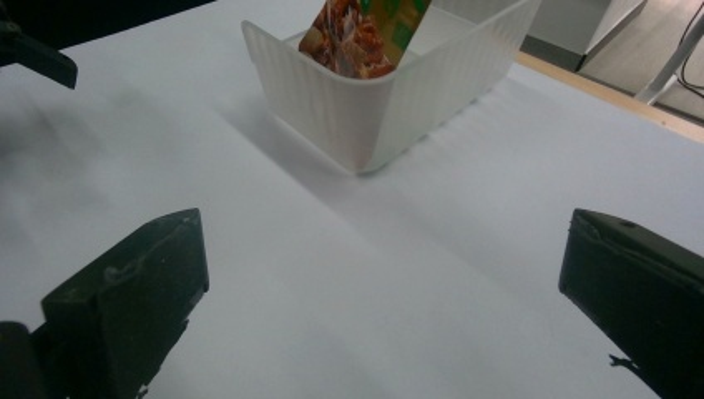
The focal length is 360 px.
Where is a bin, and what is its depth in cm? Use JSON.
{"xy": [374, 108], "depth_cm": 21.8}
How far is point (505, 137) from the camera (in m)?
0.307
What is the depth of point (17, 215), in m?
0.260
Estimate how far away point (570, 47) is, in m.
1.474
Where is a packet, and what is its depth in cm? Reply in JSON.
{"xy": [361, 34], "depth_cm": 24.0}
